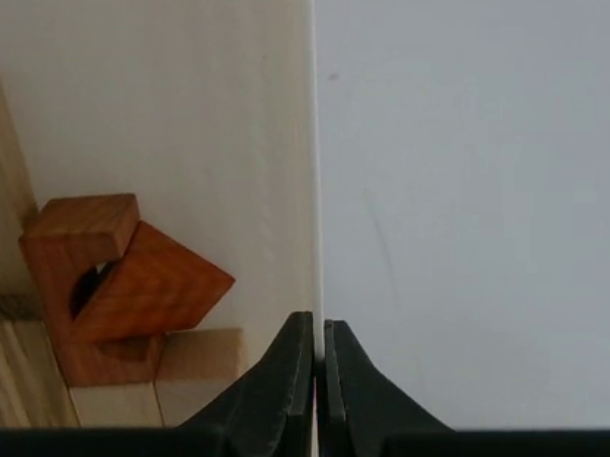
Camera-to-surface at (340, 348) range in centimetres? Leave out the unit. 11
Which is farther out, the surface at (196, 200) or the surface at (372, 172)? surface at (372, 172)
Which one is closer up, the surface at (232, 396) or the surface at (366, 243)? surface at (232, 396)
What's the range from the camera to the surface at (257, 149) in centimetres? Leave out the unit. 22
